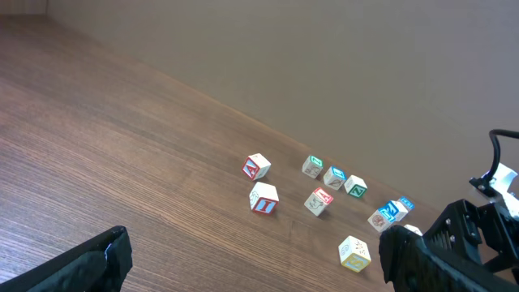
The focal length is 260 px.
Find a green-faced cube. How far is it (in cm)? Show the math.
Pixel: (355, 186)
Edges: (346, 181), (365, 191)
Span in the image = √((365 − 346)² + (191 − 181)²) = 21 px
Real span ≈ 4.2 cm
Distance from the camera = focal length × real span ÷ span in the image = 260 × 4.2 ÷ 21 = 52.0 cm
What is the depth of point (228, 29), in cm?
54.9
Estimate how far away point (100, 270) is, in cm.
7.7
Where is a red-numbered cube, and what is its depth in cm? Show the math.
Pixel: (256, 165)
Edges: (248, 175), (264, 157)
Span in the image = √((264 − 248)² + (175 − 157)²) = 24 px
Real span ≈ 3.9 cm
Distance from the camera = focal length × real span ÷ span in the image = 260 × 3.9 ÷ 24 = 42.2 cm
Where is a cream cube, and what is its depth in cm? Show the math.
Pixel: (353, 252)
Edges: (347, 267), (361, 241)
Span in the image = √((361 − 347)² + (267 − 241)²) = 30 px
Real span ≈ 4.1 cm
Distance from the camera = focal length × real span ÷ span in the image = 260 × 4.1 ÷ 30 = 35.5 cm
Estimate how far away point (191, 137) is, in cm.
44.3
